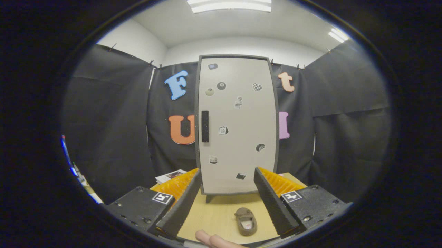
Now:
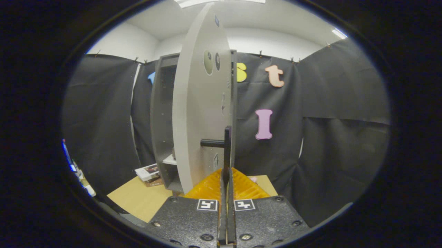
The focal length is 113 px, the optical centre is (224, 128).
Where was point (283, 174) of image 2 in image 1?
[301, 171]
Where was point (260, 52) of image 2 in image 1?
[271, 60]
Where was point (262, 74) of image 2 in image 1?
[275, 80]
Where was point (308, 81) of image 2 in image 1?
[313, 85]
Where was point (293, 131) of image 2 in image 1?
[306, 130]
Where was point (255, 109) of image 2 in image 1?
hidden
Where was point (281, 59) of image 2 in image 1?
[289, 66]
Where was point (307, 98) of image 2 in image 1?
[314, 100]
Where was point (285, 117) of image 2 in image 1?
[298, 118]
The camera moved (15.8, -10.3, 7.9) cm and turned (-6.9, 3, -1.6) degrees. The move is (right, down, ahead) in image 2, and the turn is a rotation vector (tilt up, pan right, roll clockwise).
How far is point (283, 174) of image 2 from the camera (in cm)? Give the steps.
In image 1: (301, 171)
Lens distortion: too large to triangulate
Depth by eye ≈ 98.0 cm
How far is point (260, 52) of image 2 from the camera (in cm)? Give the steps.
In image 1: (271, 60)
Lens distortion: too large to triangulate
Depth by eye ≈ 86.3 cm
